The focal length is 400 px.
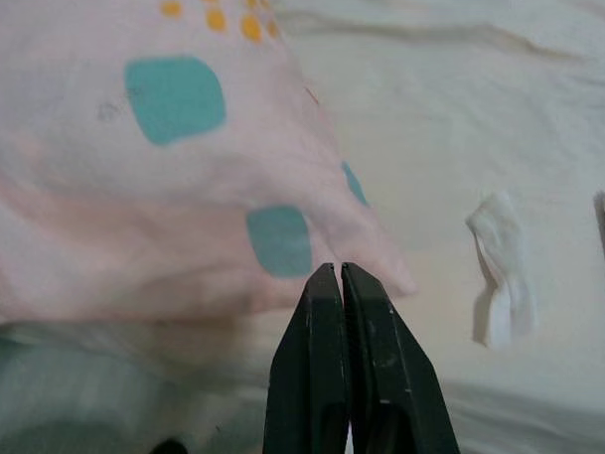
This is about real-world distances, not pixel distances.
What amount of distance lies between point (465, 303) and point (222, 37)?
24.6 cm

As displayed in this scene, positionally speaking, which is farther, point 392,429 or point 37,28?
point 37,28

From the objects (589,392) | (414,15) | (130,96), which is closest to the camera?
(130,96)

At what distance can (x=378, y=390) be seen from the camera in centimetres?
6.9

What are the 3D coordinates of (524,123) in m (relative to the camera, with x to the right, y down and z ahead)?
(0.202, -0.094, 0.364)

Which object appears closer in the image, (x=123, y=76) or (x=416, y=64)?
(x=123, y=76)

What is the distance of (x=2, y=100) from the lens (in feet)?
0.626

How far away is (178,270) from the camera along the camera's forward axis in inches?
8.48

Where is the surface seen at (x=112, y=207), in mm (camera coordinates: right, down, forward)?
(-91, -10, 191)

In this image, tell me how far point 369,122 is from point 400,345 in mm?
298

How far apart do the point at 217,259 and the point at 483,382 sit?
0.214 m

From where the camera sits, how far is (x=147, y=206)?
191 mm

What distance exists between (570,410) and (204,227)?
0.293 meters

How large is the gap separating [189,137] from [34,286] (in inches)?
4.15

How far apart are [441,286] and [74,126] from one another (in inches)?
10.28

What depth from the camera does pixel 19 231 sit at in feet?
0.619

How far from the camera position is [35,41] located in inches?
7.49

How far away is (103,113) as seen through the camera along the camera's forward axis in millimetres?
189

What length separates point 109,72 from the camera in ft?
0.635

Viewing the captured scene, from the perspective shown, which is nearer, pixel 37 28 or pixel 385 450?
pixel 385 450

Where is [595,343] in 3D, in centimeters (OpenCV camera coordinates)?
(21.8, 8.7, 29.8)

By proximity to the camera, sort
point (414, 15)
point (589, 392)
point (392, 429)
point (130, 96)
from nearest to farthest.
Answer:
point (392, 429) < point (130, 96) < point (589, 392) < point (414, 15)

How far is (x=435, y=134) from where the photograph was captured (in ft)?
1.154
